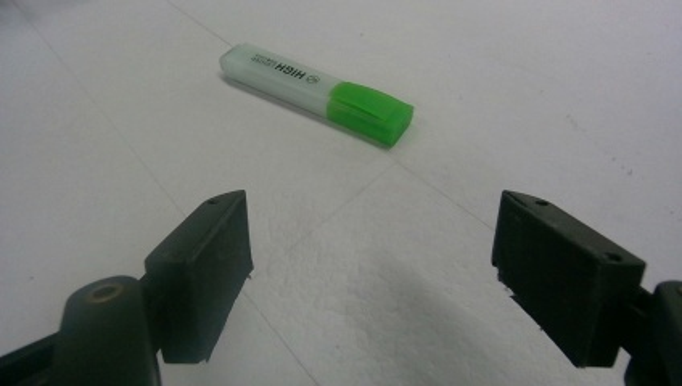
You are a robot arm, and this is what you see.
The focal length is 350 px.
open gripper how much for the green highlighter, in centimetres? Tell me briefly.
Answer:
2.3 centimeters
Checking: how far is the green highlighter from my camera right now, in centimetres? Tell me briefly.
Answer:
Depth: 17.8 centimeters.
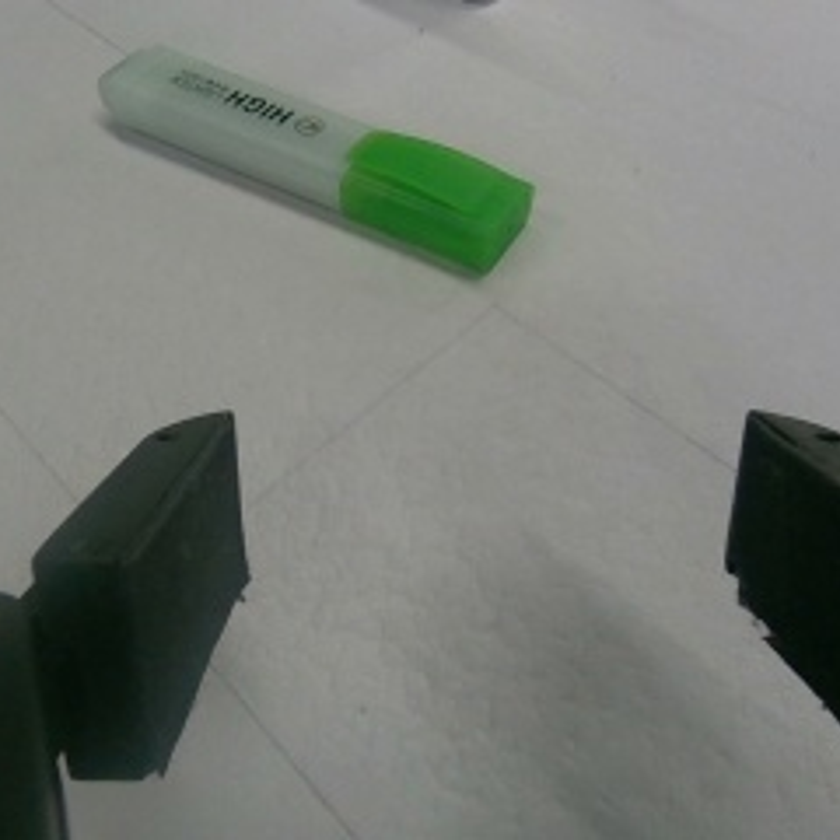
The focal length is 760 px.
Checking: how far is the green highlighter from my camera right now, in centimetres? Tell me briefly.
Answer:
Depth: 17.2 centimeters.
